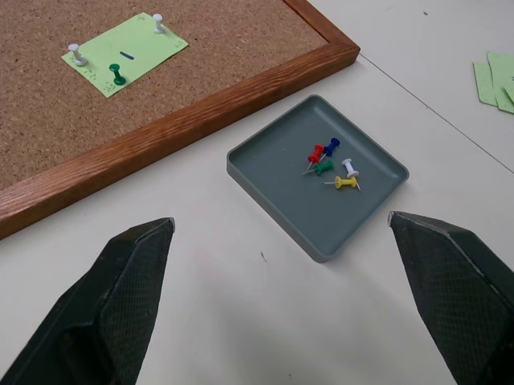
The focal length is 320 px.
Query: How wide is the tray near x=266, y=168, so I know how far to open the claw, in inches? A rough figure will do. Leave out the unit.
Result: 4
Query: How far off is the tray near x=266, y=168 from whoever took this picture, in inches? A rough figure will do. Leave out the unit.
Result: 8
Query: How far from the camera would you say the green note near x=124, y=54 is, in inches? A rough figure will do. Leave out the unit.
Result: 9
